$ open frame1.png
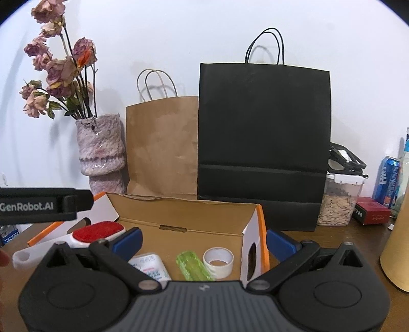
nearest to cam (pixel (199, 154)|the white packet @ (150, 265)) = white packet @ (150, 265)
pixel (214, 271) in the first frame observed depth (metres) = 0.242
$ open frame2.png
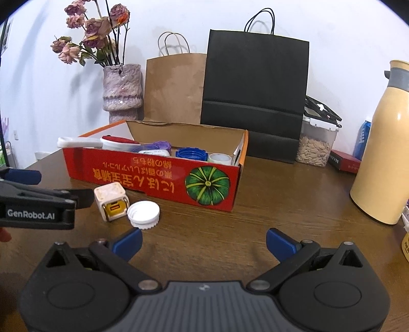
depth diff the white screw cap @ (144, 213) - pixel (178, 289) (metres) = 0.171
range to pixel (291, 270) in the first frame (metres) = 0.064
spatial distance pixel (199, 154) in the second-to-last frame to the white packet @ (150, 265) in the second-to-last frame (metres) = 0.222
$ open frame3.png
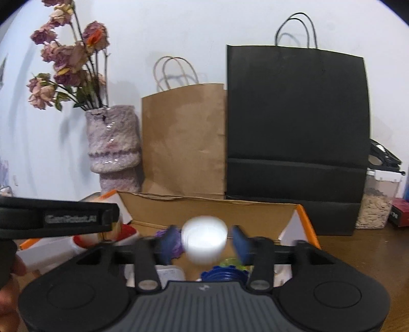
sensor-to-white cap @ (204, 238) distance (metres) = 0.133
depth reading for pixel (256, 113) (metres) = 0.277
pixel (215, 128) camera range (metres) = 0.345
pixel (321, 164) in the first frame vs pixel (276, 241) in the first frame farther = pixel (321, 164) in the first frame
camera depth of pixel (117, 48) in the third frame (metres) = 0.403
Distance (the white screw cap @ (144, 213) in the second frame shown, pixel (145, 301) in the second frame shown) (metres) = 0.187
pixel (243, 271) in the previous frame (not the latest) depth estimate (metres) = 0.177
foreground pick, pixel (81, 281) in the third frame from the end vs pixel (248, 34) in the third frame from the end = pixel (81, 281) in the third frame from the end
